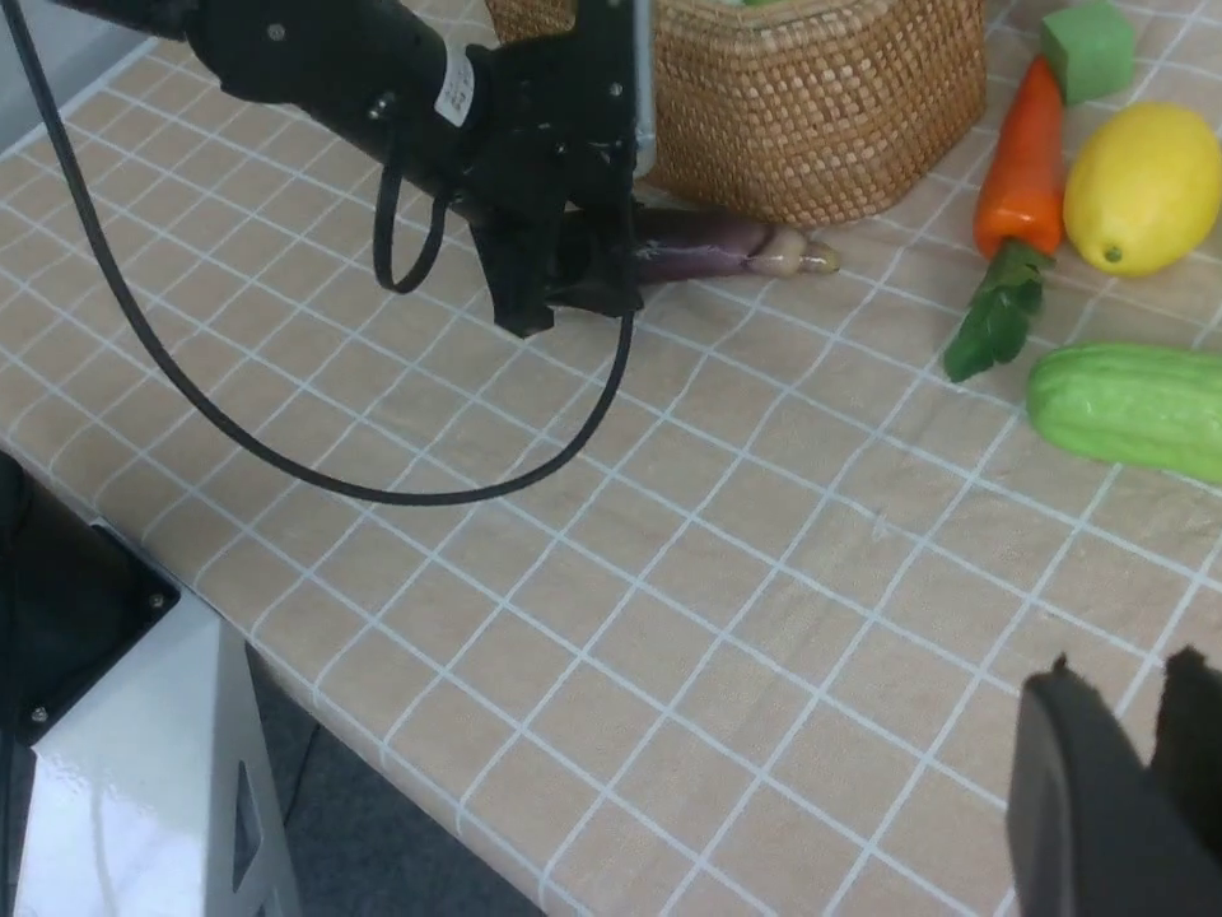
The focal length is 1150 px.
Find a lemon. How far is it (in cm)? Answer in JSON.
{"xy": [1147, 170], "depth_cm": 50.0}
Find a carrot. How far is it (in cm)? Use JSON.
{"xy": [1022, 189], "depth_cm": 53.9}
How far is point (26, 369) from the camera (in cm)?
69.4
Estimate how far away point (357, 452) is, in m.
0.592
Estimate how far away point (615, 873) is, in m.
0.436
